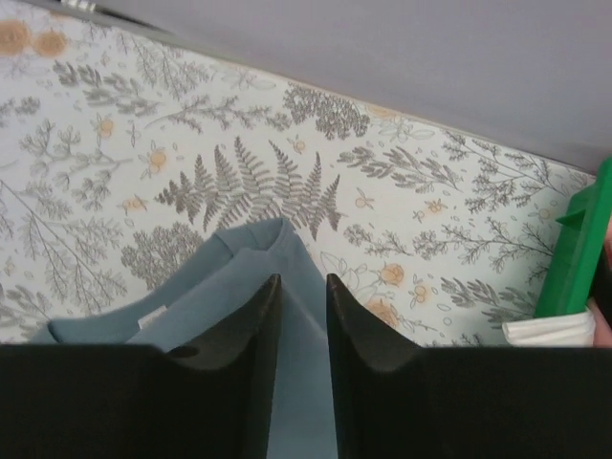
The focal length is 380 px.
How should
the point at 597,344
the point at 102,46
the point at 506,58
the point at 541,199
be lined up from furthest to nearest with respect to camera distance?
the point at 102,46, the point at 541,199, the point at 506,58, the point at 597,344

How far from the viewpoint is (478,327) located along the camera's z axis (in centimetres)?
30.0

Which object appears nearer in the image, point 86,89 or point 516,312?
point 516,312

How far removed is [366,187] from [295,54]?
0.136m

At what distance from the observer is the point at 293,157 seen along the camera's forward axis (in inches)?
12.93

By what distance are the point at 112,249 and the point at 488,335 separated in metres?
0.314

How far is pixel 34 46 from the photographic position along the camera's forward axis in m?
0.348

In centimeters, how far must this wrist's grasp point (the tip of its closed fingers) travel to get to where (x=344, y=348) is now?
6.2

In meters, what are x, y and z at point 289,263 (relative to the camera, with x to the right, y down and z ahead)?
(-0.013, 0.023, 0.297)

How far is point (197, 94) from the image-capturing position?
34.0 cm

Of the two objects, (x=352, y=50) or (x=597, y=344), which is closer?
(x=597, y=344)

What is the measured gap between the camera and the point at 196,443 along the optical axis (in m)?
0.054

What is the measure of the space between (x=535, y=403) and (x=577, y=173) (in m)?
0.378

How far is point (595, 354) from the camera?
0.034 meters

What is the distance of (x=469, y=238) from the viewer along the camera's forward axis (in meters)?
0.315

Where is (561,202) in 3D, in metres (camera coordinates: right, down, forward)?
(0.222, -0.027, 0.323)

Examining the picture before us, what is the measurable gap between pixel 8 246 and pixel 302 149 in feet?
0.850

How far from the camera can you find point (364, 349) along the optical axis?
76 millimetres

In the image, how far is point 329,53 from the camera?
1.051 feet

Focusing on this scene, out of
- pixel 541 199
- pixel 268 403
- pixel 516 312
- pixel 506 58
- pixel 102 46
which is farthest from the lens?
pixel 102 46

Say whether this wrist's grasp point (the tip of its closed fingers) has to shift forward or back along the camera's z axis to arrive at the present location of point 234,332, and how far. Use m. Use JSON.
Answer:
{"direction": "back", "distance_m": 0.061}

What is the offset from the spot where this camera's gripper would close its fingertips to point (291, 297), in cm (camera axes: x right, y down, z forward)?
(-1.0, 2.9, 13.6)

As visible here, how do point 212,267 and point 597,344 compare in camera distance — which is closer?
point 597,344

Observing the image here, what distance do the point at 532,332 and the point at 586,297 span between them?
0.047 metres

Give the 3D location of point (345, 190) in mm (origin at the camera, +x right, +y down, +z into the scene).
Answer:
(34, -37, 323)

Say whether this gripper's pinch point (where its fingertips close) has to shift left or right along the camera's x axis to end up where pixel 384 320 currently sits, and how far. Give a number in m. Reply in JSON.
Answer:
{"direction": "right", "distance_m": 0.064}

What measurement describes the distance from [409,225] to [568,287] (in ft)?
0.393
